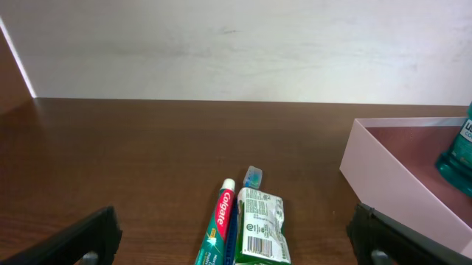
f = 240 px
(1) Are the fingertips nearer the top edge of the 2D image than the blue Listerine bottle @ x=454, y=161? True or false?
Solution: false
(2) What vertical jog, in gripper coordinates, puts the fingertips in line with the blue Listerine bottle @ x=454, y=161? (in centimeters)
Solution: 11.9cm down
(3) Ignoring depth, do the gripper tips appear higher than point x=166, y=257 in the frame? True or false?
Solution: true
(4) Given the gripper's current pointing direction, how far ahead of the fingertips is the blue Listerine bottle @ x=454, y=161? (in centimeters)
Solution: about 22.5cm
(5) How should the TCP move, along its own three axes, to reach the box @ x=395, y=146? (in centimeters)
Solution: 24.6cm right / 10.9cm down / 25.1cm forward
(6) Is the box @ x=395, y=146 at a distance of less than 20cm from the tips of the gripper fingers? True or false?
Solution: false
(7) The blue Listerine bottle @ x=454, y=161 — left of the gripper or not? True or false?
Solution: false
